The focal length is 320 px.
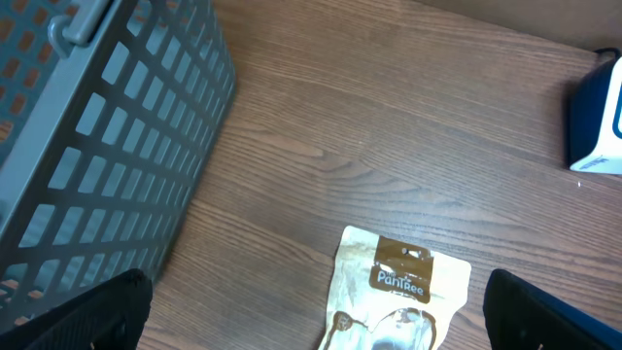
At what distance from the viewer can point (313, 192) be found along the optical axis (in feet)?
1.347

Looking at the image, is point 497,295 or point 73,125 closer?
point 497,295

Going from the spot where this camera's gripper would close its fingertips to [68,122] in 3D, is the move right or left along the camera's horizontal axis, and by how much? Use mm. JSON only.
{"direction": "left", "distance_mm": 128}

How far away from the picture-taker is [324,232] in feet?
1.313

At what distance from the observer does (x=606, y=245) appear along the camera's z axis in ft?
1.223

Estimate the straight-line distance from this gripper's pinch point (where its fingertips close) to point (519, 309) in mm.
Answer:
55

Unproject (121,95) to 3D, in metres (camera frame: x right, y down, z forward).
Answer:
(-0.128, -0.054, 0.211)

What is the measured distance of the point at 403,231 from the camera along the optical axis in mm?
393

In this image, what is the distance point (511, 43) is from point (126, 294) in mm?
519

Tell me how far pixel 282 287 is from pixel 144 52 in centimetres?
29.4

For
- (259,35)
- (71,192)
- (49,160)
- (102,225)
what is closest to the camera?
(49,160)

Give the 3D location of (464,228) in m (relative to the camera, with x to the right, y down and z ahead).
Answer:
(0.187, 0.065, 0.388)

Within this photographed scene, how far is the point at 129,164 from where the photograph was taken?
245mm

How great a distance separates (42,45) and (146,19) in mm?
287

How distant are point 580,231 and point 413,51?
309mm

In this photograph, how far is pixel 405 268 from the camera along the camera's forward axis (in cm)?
37.4

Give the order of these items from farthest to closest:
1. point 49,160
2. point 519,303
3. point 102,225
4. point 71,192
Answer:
1. point 102,225
2. point 71,192
3. point 49,160
4. point 519,303

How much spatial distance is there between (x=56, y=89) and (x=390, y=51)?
391 mm

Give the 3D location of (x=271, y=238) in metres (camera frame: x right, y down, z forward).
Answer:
(-0.052, 0.080, 0.404)

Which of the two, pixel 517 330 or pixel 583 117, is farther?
pixel 583 117

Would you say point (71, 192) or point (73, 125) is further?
point (71, 192)

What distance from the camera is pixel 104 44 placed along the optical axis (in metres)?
0.168

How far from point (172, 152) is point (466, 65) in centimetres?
38.9

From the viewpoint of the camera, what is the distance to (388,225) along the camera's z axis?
0.396m

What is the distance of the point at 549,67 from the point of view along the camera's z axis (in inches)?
16.48

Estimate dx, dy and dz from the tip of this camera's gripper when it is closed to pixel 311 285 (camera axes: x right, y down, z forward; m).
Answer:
(0.000, 0.101, 0.294)

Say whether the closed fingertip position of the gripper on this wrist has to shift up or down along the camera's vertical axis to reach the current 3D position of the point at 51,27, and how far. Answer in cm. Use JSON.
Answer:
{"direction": "up", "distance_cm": 10.5}
